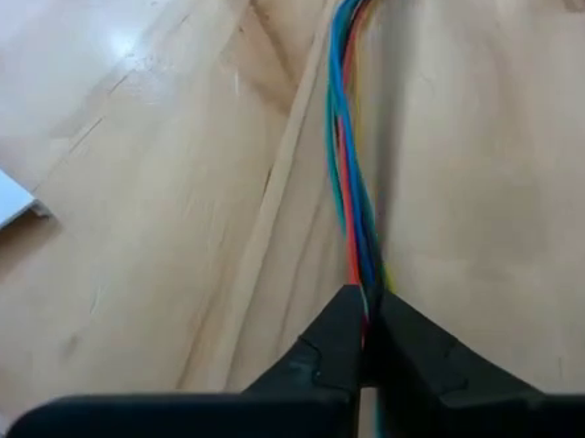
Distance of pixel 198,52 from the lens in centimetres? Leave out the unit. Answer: 22
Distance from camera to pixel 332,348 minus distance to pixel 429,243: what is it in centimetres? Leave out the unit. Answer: -6
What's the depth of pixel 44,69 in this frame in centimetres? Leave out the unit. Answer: 23
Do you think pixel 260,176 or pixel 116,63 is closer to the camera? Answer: pixel 260,176
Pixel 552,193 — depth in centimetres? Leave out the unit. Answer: 14
